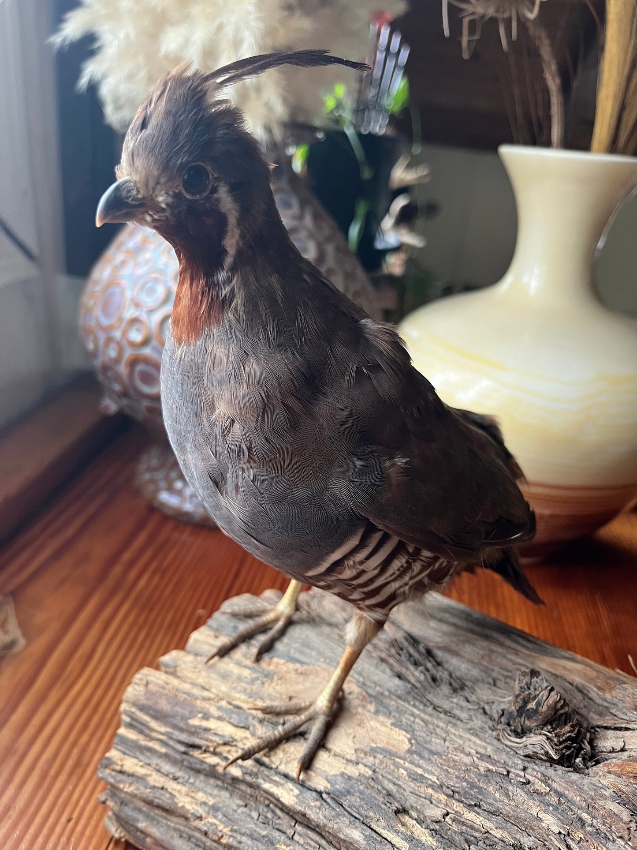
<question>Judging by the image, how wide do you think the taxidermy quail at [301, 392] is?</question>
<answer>8.6 centimetres</answer>
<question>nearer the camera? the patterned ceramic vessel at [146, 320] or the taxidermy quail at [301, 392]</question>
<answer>The taxidermy quail</answer>
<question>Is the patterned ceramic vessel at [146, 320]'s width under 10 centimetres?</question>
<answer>No</answer>
